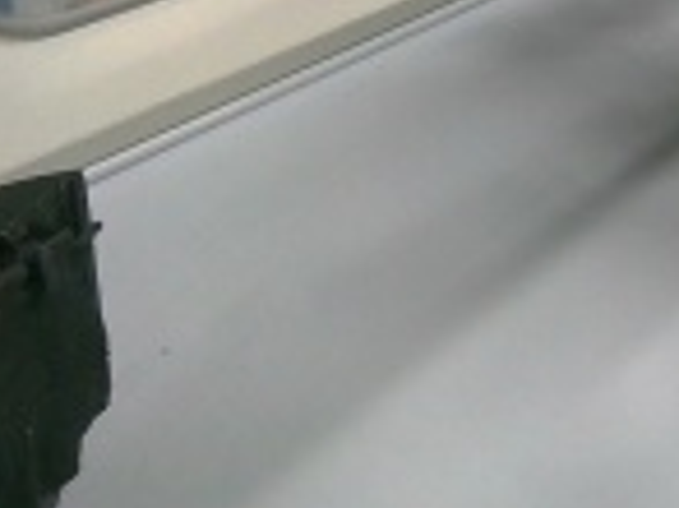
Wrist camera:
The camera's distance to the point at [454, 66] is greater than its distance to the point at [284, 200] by 2in.
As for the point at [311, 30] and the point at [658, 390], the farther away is the point at [311, 30].
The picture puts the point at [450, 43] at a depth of 12in.
